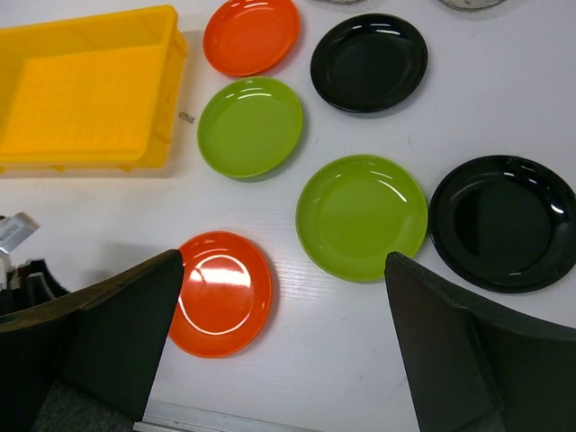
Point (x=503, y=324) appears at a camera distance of 72 mm.
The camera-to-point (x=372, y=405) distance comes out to 370 mm.
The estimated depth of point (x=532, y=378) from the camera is 56 mm.
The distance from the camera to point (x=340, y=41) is 485 mm.
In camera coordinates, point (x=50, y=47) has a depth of 602 mm.
